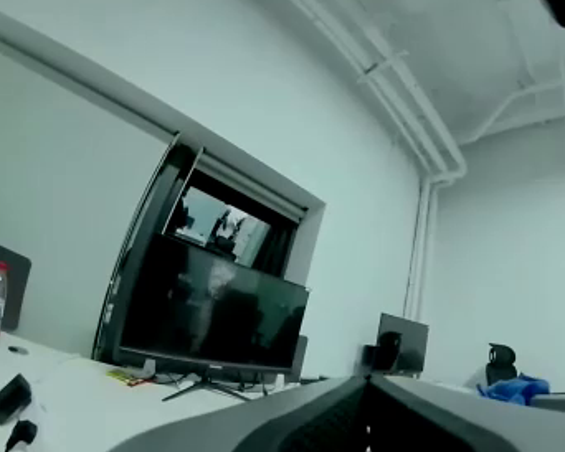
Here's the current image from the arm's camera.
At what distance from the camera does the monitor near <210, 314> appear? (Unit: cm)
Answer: It's about 81.0 centimeters away.
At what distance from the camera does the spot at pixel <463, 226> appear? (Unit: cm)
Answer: It's about 194.6 centimeters away.
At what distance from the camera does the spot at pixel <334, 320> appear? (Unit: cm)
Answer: It's about 137.2 centimeters away.
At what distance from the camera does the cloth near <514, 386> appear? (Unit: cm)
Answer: It's about 14.7 centimeters away.
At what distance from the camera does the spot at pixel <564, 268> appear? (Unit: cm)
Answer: It's about 107.1 centimeters away.
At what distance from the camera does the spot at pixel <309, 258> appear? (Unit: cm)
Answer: It's about 138.1 centimeters away.
